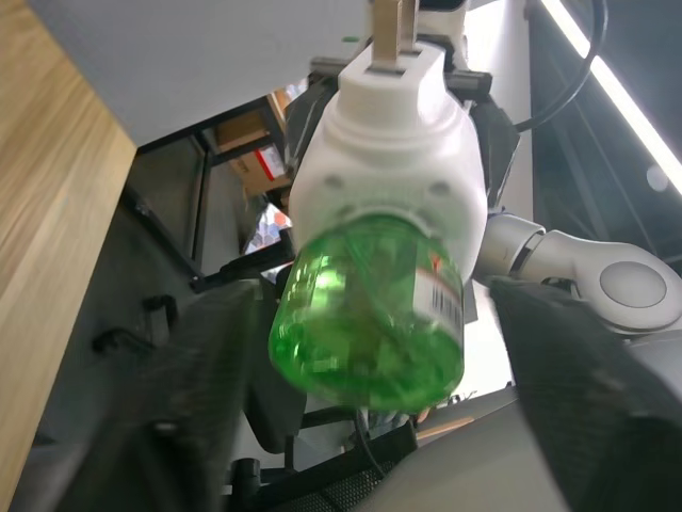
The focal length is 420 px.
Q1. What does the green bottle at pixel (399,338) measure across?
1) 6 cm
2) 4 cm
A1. 2)

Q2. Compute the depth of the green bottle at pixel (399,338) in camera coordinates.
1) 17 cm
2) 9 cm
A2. 2)

